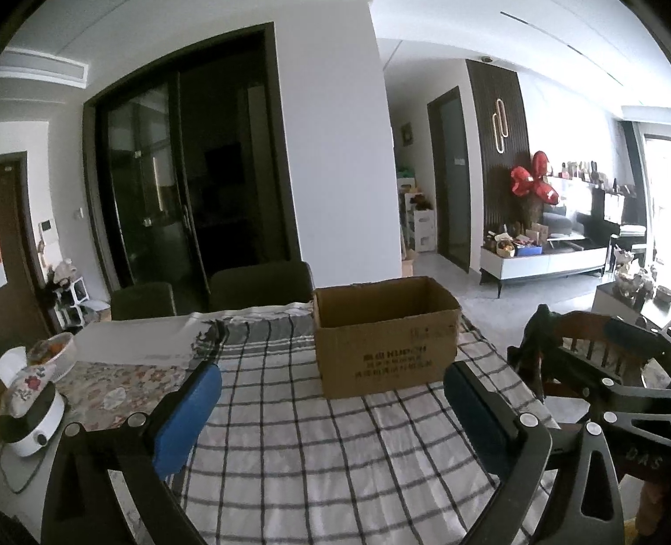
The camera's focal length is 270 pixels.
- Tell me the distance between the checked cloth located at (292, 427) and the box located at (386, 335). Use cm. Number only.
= 21.1
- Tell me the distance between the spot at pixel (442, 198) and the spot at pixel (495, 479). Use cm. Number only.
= 355.1
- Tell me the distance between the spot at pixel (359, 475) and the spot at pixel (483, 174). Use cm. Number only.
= 261.9
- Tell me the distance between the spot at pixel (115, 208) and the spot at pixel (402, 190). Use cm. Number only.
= 369.0
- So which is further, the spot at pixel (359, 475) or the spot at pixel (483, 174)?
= spot at pixel (483, 174)
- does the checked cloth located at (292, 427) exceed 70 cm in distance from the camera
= no
